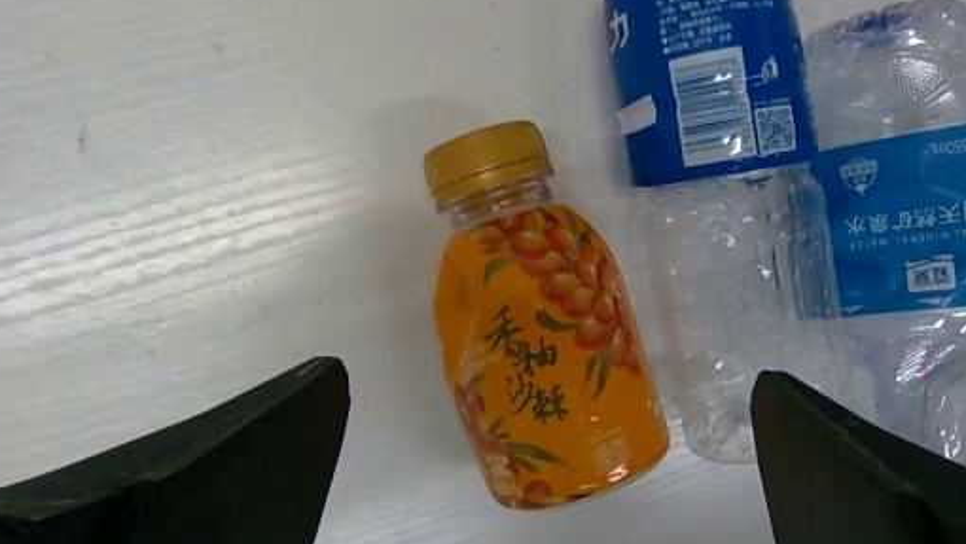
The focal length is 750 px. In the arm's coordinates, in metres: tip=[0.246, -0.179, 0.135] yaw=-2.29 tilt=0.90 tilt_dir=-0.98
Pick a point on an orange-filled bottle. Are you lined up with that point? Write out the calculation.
Orange-filled bottle: at (552, 389)
Where the gripper would land, going straight down: (477, 346)
Gap right in the picture ~ 0.021 m
Gap up in the picture ~ -0.011 m
Picture right, in the arm's axes = (cos(yaw), sin(yaw)) = (cos(-2.29), sin(-2.29)) = (-0.659, -0.752)
Picture up, in the arm's axes = (-sin(yaw), cos(yaw)) = (0.752, -0.659)
Move = gap right * picture right + gap up * picture up = 0.021 * (-0.659, -0.752) + (-0.011) * (0.752, -0.659) = (-0.022, -0.009) m
Target = tip + move = (0.246, -0.179) + (-0.022, -0.009) = (0.224, -0.188) m
Distance to move = sqrt((-0.022)**2 + (-0.009)**2) = 0.024 m
Lined up (within 0.02 m)? 0.024 >= 0.02, so no
